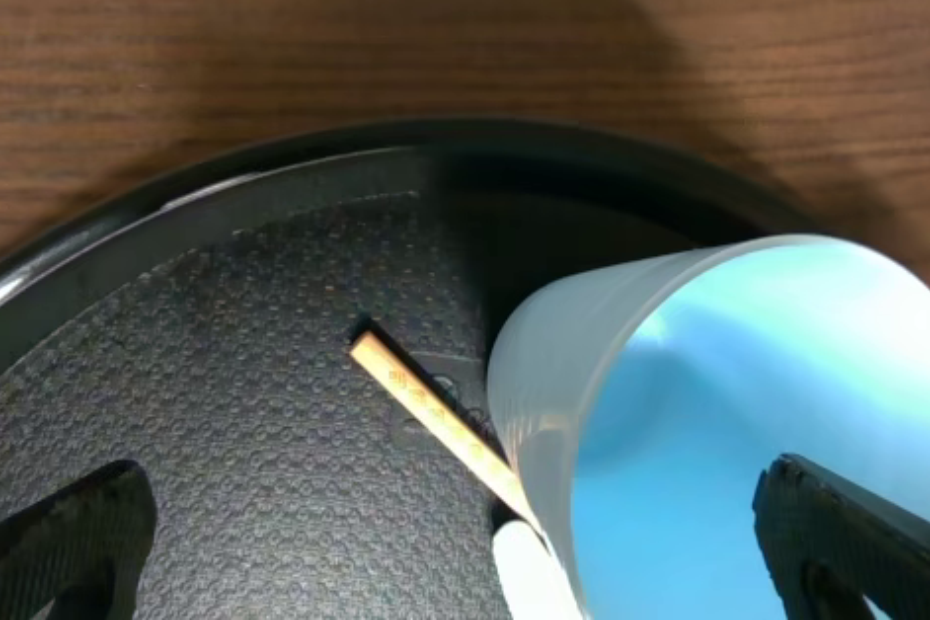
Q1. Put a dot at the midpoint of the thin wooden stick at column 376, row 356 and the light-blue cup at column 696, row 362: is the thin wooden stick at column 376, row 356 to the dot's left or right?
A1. left

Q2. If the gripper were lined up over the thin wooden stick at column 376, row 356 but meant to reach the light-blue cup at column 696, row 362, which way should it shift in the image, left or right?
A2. right

